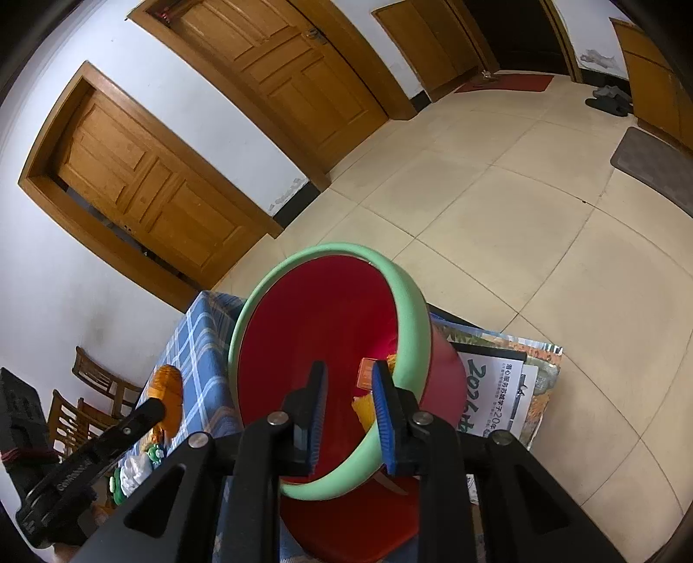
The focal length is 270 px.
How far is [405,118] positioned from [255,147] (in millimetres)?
1131

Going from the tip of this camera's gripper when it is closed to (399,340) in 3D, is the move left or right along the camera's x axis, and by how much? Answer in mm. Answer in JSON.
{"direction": "right", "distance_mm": 32}

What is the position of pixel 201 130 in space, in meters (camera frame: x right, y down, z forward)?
(-0.858, -1.007, 1.150)

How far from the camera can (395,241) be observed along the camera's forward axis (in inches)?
40.92

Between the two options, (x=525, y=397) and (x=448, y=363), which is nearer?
(x=448, y=363)

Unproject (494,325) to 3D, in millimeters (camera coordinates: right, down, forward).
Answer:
(394, 65, 633)

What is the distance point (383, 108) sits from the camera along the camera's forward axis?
1721 millimetres

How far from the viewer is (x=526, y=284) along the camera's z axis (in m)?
0.623

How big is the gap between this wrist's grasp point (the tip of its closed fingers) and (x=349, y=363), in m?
0.310

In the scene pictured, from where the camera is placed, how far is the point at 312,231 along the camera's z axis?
58.89 inches

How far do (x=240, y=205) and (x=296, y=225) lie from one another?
1.306ft

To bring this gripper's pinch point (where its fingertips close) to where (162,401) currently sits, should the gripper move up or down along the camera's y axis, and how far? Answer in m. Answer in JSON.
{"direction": "down", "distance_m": 0.041}

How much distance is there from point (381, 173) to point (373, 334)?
125.4 cm

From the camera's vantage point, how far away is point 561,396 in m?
0.432

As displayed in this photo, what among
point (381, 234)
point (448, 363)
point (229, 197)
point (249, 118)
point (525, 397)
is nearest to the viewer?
point (448, 363)

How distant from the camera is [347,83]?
1516 millimetres

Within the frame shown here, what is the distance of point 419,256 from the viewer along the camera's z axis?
3.015 feet

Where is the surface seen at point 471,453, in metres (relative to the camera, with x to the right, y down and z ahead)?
(0.039, 0.048, 0.067)

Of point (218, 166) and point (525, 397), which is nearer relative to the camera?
point (525, 397)

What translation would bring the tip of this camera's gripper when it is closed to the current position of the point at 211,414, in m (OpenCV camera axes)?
(-0.136, 0.075, 0.092)

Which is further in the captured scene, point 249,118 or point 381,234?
point 249,118

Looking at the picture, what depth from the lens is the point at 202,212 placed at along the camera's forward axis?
1.658 m

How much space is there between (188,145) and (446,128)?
5.059ft

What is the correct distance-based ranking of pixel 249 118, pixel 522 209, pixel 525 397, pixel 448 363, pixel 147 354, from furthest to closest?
pixel 147 354 → pixel 249 118 → pixel 522 209 → pixel 525 397 → pixel 448 363

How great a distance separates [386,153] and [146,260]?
1885 millimetres

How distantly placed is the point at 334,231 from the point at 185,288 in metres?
1.348

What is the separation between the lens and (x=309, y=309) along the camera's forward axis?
34.7cm
